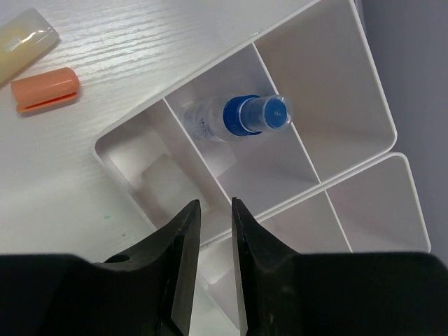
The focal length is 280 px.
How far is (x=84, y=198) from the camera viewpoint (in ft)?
0.729

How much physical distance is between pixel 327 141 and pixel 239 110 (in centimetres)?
8.7

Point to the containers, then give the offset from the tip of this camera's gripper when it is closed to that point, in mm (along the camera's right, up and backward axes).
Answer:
[329, 70], offset (70, 81, -21)

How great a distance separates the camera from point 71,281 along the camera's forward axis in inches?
1.44

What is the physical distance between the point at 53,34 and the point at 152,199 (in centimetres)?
14.3

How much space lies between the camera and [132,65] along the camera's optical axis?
0.222m

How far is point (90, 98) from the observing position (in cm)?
21.3

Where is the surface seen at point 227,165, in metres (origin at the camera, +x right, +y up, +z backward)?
(0.002, 0.004, -0.263)

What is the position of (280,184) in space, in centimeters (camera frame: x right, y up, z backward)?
(3.8, -1.0, -19.2)

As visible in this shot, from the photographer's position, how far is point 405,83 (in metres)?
0.335

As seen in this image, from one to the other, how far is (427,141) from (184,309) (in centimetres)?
36.6

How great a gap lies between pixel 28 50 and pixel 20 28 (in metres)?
0.014

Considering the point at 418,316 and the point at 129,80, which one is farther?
the point at 129,80

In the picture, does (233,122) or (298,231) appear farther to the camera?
(298,231)

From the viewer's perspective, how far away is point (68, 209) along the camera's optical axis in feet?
0.719

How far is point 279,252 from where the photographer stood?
0.079 metres

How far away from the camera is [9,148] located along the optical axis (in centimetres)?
19.6
